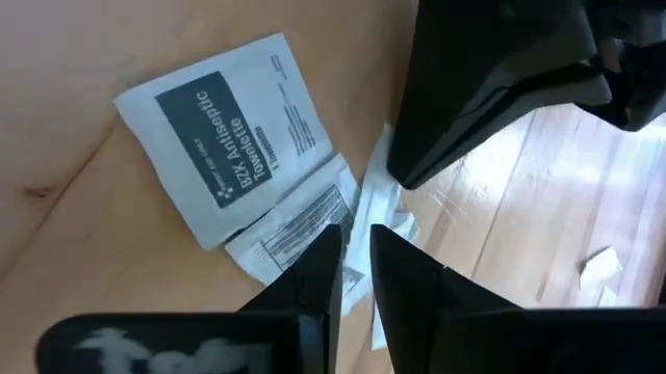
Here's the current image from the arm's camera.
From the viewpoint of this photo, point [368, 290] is one hundred forty-one millimetres away.
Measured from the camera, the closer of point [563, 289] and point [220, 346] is point [220, 346].
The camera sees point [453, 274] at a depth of seventy-one millimetres.
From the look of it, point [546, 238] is two hundred twenty-six millimetres from the camera.
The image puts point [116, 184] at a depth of ninety millimetres.
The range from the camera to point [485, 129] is one hundred twenty-five millimetres.
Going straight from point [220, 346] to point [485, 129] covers one hundred nineteen millimetres.
